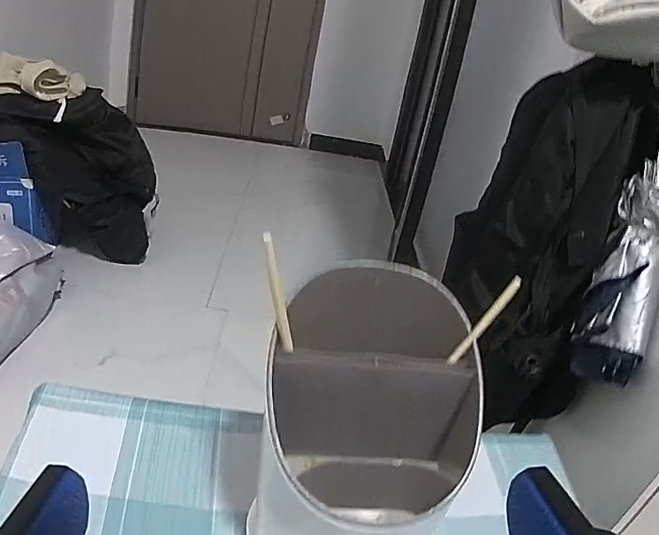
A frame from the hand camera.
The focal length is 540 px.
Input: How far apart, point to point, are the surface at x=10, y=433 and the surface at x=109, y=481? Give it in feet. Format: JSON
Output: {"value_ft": 2.1}
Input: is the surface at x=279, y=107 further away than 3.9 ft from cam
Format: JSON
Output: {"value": true}
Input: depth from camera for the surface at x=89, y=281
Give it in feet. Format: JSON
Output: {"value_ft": 4.2}
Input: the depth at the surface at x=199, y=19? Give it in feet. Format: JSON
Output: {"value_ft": 7.3}
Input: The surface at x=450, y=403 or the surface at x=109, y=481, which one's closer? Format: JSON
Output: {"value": "surface at x=450, y=403"}
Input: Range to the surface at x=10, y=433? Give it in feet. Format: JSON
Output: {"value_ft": 2.6}
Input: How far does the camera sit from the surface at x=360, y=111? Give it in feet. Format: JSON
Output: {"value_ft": 8.1}
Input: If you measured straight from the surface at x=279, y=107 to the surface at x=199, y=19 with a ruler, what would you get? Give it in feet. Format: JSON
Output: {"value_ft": 1.8}
